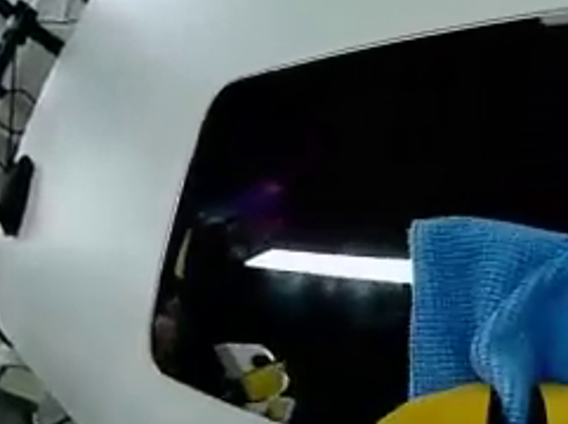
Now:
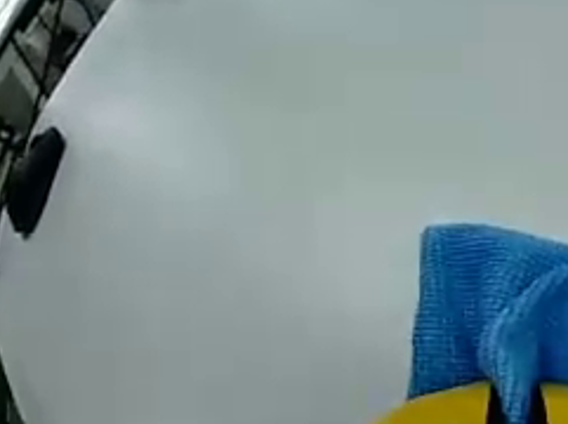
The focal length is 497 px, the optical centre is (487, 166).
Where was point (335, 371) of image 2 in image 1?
[170, 153]
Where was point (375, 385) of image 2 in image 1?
[185, 146]
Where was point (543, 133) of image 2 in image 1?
[260, 1]
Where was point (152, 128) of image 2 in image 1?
[87, 114]
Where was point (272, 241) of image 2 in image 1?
[147, 117]
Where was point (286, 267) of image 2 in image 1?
[153, 123]
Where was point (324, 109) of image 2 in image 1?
[172, 46]
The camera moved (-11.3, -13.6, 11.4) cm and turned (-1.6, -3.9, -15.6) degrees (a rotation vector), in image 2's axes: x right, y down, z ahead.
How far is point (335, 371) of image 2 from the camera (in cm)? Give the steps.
In image 1: (170, 153)
Lens distortion: too large to triangulate
Depth ≈ 15.7 cm
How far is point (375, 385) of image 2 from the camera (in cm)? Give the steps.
In image 1: (185, 146)
Lens distortion: too large to triangulate
Depth ≈ 15.1 cm
